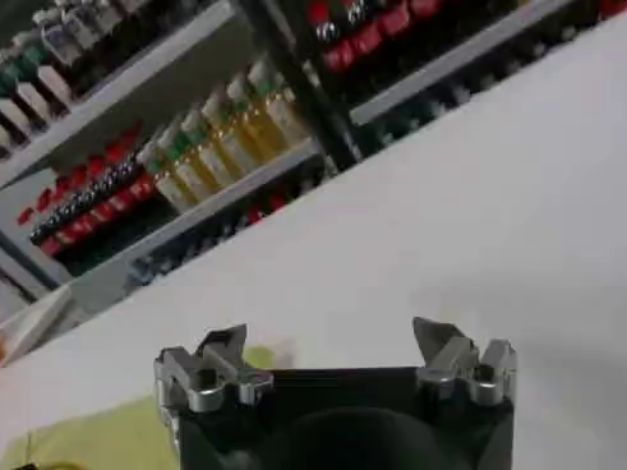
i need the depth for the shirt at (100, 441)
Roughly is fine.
Close to 39cm.
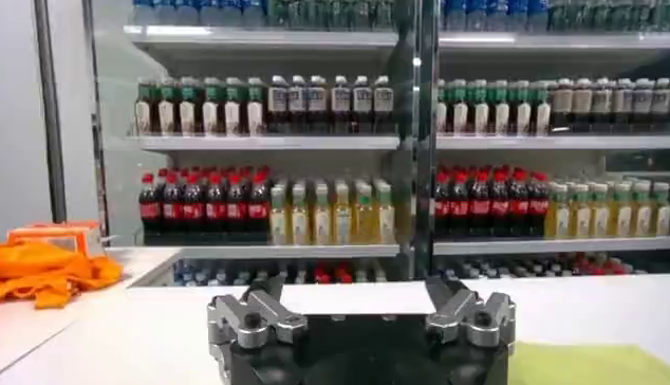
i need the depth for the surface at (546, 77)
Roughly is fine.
Close to 140cm.
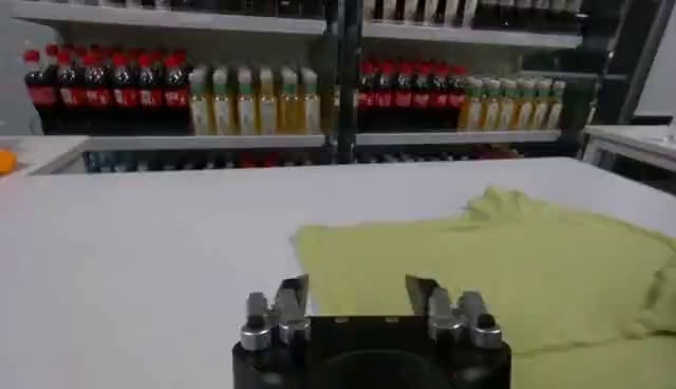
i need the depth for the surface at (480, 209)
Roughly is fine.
Close to 57cm.
